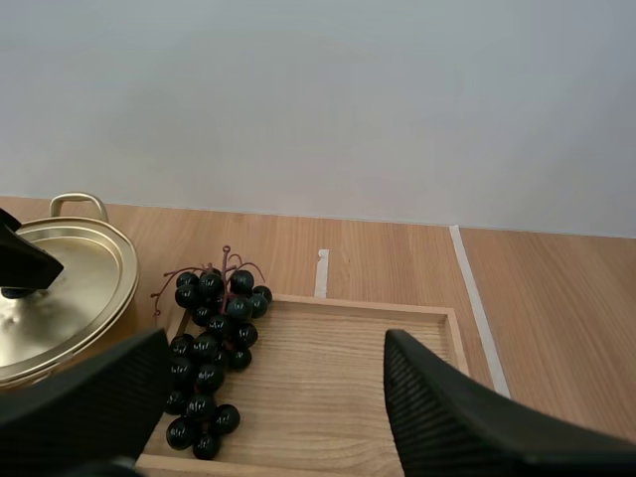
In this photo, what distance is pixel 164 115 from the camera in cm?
41.1

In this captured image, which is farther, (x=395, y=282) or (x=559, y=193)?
(x=559, y=193)

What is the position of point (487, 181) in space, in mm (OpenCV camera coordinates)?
(191, -70, 440)

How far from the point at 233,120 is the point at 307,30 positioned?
122 mm

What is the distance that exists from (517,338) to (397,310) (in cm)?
12.1

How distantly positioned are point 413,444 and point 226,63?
1.223 feet

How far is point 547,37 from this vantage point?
334mm

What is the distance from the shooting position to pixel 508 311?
39.3cm

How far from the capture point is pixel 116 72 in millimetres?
381

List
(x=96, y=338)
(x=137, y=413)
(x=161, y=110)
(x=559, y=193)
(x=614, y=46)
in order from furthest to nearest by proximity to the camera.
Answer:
1. (x=559, y=193)
2. (x=161, y=110)
3. (x=614, y=46)
4. (x=96, y=338)
5. (x=137, y=413)

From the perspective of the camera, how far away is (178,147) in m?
0.44

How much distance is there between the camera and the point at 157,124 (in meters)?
0.42

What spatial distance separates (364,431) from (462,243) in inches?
10.37

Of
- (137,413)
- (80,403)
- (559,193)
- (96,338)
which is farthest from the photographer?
(559,193)

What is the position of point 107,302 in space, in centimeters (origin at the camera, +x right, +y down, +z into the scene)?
(-16.7, 4.7, 30.0)

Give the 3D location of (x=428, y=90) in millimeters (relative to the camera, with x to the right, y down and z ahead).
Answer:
(106, -148, 374)

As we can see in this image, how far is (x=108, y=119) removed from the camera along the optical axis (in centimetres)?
41.8

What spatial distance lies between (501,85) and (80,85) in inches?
16.58

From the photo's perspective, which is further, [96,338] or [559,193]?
[559,193]

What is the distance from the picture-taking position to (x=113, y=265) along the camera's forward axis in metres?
0.33

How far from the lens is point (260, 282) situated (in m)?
0.41

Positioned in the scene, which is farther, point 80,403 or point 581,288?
point 581,288

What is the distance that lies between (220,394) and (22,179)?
15.65 inches
